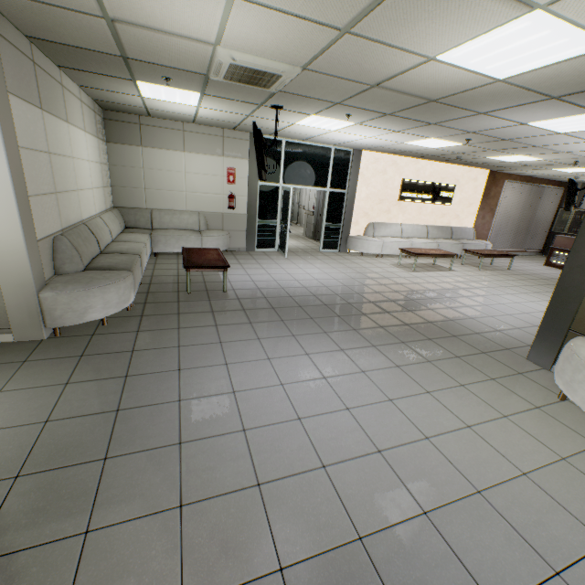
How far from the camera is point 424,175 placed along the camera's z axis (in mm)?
10406

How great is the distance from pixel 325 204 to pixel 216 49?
21.8ft

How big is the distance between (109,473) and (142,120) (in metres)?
7.87

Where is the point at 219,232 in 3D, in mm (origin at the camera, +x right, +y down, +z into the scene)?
(-2022, -1666, 8141)

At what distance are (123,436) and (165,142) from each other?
7412 millimetres

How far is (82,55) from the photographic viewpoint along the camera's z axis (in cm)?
369

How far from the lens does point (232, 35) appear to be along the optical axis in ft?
9.33

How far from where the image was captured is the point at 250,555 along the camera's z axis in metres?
1.63

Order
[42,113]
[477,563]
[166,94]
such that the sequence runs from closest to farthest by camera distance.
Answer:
[477,563] → [42,113] → [166,94]

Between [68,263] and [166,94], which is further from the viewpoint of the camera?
[166,94]

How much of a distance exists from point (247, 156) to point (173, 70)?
4.39 metres

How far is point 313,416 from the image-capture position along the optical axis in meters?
2.67

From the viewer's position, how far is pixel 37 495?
71.7 inches

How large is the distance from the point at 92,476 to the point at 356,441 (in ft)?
6.38

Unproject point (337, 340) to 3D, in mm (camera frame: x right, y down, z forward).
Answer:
(633, 672, 4094)

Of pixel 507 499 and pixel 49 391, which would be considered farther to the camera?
pixel 49 391

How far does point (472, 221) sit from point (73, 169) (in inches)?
514

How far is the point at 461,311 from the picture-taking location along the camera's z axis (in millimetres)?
5664

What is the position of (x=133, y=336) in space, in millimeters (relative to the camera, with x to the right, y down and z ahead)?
(-2012, 562, 3711)

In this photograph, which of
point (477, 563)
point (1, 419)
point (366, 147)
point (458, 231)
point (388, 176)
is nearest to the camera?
point (477, 563)

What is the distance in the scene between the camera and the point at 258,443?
2.34 m

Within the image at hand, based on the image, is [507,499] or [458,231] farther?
[458,231]

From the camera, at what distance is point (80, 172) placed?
508 centimetres
